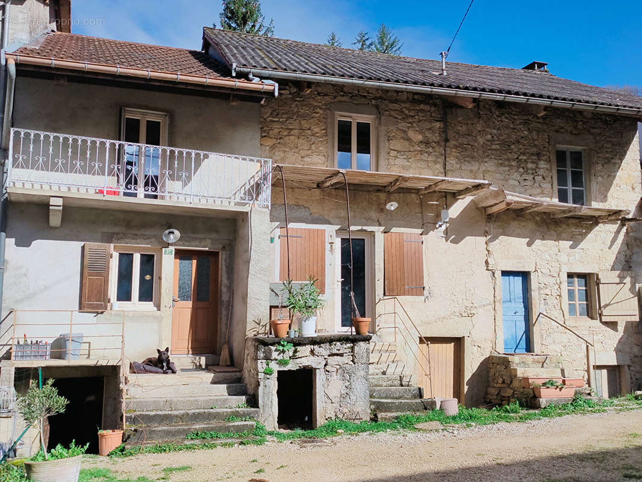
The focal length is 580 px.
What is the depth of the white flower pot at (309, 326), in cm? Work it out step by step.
Edge pixels: (308, 316), (308, 336)
Physical size ≈ 32.2 cm
Apparent size = 336 − 316 = 20 px
Distance = focal length × physical size / apparent size = 580 × 32.2 / 20 = 933.8 cm
